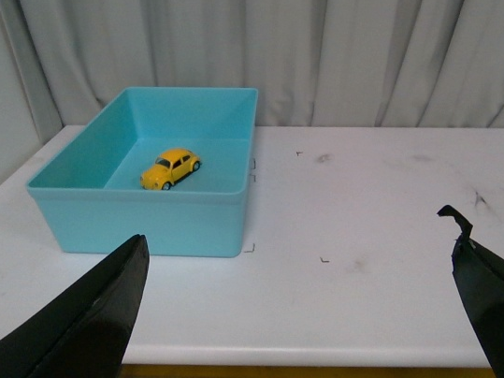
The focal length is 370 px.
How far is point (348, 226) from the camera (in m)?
0.490
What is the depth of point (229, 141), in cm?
66.5
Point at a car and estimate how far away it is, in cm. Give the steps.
Position in the image: (176, 163)
Edge pixels: (142, 186), (192, 152)
Span in pixels = sqrt((192 - 142)**2 + (186 - 152)**2) = 60 px
Actual span ~ 9.1 cm
Depth = focal length * actual span / span in pixels = 370 * 9.1 / 60 = 56.1 cm
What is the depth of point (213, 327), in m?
0.362
